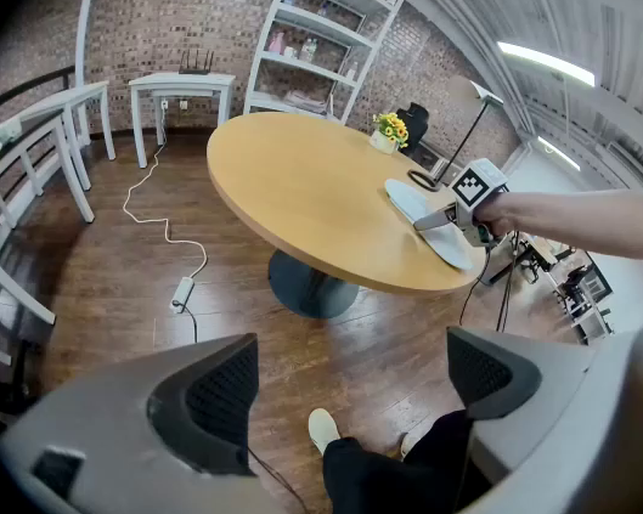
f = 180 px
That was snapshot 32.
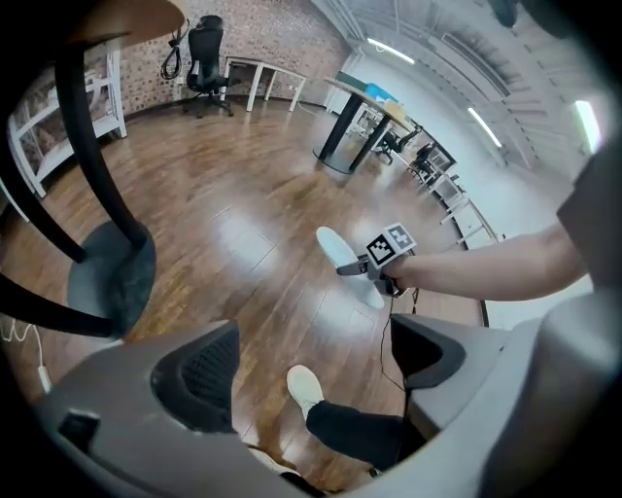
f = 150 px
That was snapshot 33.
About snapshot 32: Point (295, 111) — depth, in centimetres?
155.1 centimetres
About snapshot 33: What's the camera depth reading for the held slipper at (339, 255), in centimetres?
45.3 centimetres
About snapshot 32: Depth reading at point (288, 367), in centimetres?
85.0 centimetres
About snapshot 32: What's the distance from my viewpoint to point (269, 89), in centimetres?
177.4 centimetres
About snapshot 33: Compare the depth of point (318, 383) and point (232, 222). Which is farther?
point (232, 222)
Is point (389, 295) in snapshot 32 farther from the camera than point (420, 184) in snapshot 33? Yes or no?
no
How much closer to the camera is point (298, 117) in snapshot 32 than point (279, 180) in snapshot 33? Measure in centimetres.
26.1 centimetres
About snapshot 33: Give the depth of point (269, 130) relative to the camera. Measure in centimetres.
148.3 centimetres
